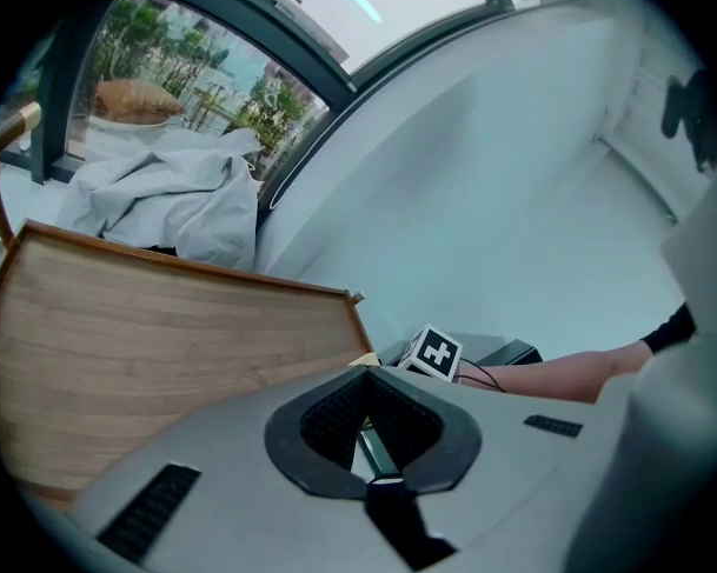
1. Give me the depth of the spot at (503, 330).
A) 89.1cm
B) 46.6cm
A
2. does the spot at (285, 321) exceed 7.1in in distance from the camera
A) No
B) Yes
B
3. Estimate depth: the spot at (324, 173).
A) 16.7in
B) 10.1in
A
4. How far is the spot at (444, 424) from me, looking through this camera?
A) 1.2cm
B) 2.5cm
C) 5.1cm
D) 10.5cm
C
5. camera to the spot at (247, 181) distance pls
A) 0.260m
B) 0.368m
B
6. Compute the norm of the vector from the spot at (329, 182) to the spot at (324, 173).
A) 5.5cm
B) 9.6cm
A
